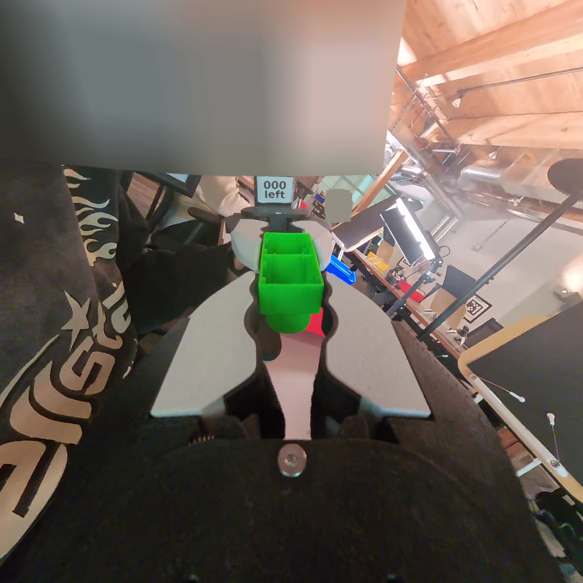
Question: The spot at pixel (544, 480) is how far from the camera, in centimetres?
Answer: 293.0 centimetres

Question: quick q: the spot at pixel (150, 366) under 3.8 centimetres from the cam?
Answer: no

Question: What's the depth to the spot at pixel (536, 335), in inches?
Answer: 22.8 inches

